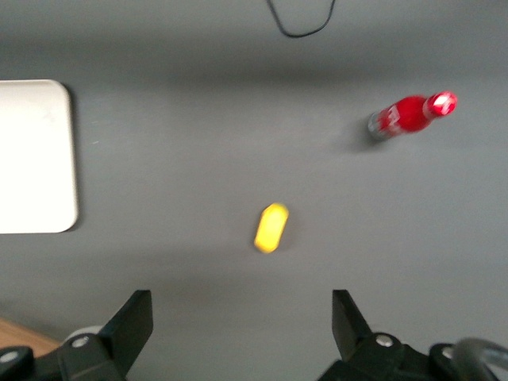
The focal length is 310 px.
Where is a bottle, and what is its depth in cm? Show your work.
Location: (413, 113)
Opposite edges: (404, 98), (420, 130)
Span in the image = √((420 − 404)² + (130 − 98)²) = 36 px
Real span ≈ 4.9 cm
Depth = focal length × real span ÷ span in the image = 310 × 4.9 ÷ 36 = 42.2 cm
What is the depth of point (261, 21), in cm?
51.4
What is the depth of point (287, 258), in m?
0.548
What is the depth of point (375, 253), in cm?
54.8
